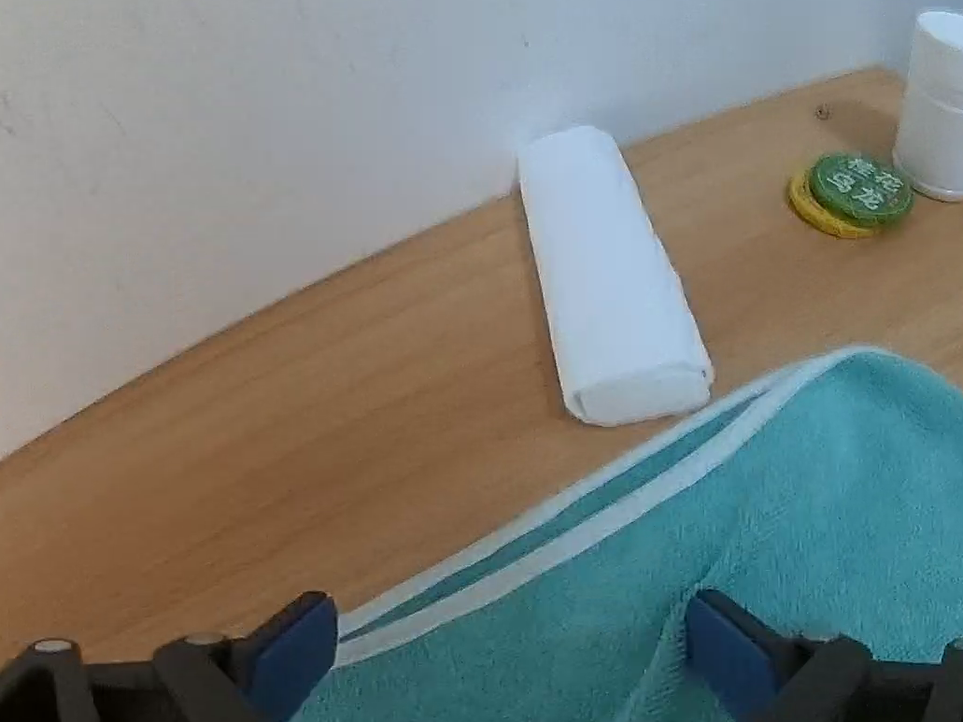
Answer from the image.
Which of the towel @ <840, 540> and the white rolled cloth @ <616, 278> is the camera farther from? The white rolled cloth.
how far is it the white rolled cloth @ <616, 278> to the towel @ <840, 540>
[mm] 103 millimeters.
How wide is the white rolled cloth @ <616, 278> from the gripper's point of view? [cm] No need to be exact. 4 centimeters.
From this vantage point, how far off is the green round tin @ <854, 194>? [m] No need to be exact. 0.23 meters.
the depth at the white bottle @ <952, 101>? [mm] 216 millimeters.
